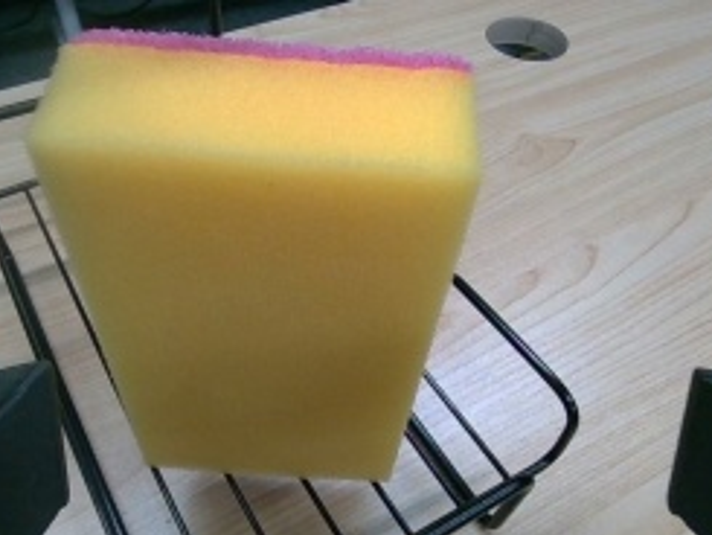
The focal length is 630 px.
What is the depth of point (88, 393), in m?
0.233
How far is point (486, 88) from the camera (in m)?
0.353
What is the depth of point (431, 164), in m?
0.095
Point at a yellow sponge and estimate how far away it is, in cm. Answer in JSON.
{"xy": [260, 248], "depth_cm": 10.6}
